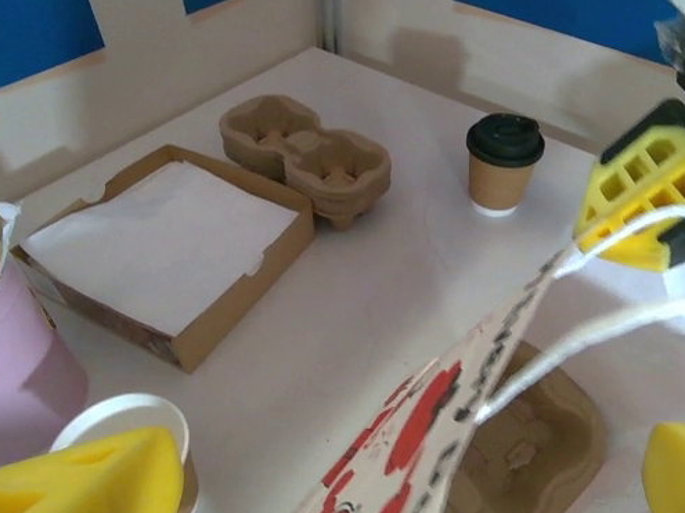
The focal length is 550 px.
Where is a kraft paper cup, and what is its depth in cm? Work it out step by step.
Pixel: (504, 141)
Opposite edges: (505, 114), (505, 215)
Size in the image = 215 - 114 = 101 px
True size ≈ 11.9 cm
Depth = focal length × true size / size in the image = 550 × 11.9 / 101 = 64.8 cm
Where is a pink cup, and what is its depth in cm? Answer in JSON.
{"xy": [21, 379], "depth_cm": 39.9}
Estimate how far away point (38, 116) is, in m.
0.635
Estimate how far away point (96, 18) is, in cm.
64.3
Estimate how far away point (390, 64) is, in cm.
96.2
